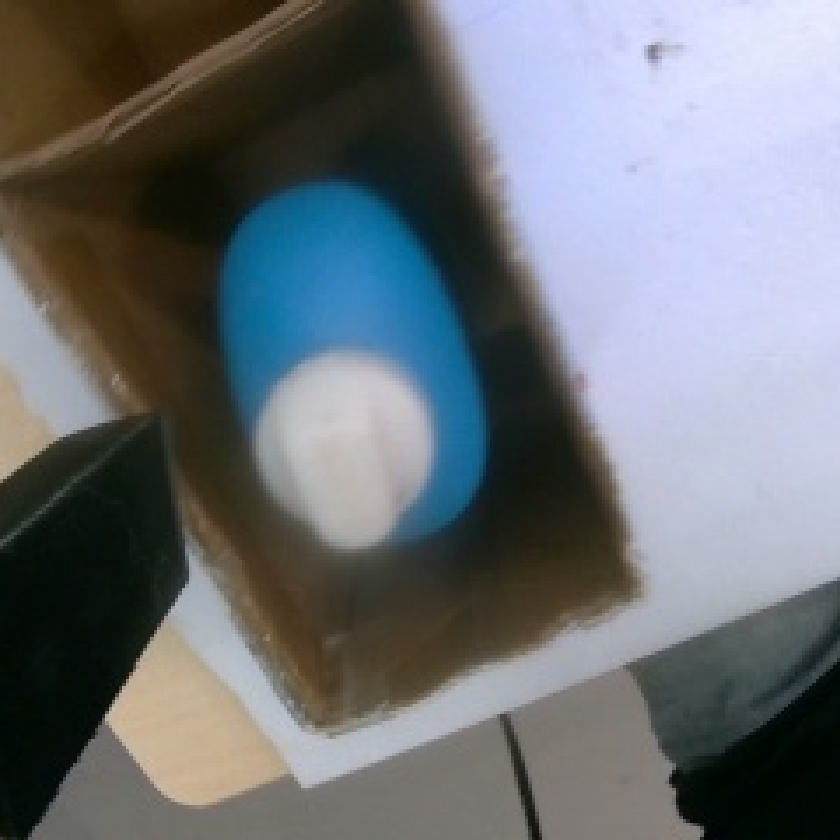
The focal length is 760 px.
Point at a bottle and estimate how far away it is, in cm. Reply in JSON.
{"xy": [351, 390], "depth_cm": 13.6}
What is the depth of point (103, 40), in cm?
25.5
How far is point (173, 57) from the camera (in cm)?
29.2
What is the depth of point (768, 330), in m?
0.330
